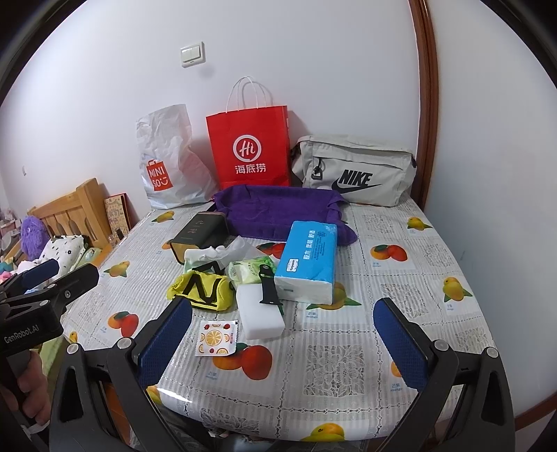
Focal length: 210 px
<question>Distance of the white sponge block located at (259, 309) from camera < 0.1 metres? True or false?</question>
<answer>False</answer>
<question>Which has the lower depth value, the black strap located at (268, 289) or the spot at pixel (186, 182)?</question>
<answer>black strap located at (268, 289)</answer>
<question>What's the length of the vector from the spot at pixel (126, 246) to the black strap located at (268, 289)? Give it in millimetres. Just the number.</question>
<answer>470</answer>
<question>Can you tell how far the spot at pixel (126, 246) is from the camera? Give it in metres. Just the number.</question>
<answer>0.495</answer>
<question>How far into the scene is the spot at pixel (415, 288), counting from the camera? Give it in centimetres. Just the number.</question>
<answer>33.2</answer>
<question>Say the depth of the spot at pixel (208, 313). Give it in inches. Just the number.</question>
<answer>12.7</answer>
